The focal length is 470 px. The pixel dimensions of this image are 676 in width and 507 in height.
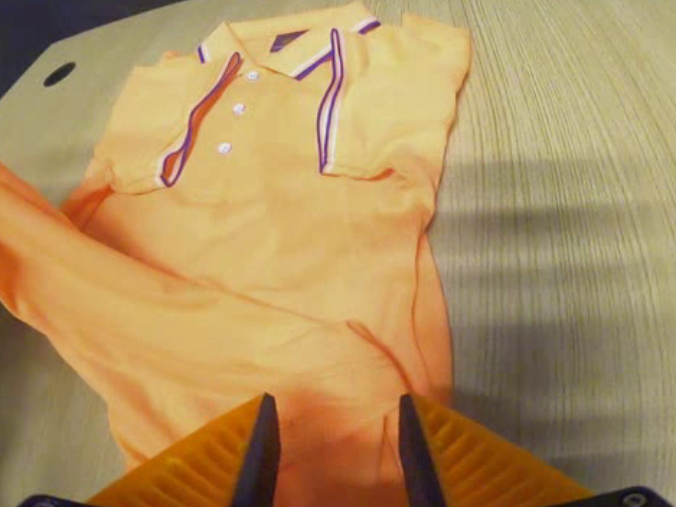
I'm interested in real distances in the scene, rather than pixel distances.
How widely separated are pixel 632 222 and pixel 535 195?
0.06m

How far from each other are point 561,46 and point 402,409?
12.46 inches

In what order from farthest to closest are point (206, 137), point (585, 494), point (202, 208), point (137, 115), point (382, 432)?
point (137, 115)
point (206, 137)
point (202, 208)
point (382, 432)
point (585, 494)

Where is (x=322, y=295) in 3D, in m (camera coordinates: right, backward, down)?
(-0.007, -0.221, 0.023)

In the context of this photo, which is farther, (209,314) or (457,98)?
(457,98)

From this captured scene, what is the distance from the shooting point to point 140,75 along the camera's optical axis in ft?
1.26

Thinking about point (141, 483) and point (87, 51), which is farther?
point (87, 51)

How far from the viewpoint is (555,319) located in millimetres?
192

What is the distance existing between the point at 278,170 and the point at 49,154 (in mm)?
262

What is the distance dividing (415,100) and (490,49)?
102 millimetres

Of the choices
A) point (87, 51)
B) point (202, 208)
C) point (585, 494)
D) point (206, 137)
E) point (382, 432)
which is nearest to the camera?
point (585, 494)

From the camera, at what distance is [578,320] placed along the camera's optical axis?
7.41 inches

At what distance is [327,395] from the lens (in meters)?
0.19

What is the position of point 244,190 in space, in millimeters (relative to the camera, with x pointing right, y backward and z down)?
(-56, -270, -42)

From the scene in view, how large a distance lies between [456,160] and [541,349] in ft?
0.42

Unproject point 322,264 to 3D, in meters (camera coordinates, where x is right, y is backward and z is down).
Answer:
(-0.008, -0.231, 0.006)

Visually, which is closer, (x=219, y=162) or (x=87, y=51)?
(x=219, y=162)

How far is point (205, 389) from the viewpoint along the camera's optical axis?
202 millimetres

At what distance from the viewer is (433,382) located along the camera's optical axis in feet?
0.62

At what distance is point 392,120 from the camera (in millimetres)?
264

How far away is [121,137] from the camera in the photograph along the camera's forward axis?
1.086 ft

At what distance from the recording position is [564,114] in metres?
0.25

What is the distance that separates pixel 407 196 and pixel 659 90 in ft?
0.69
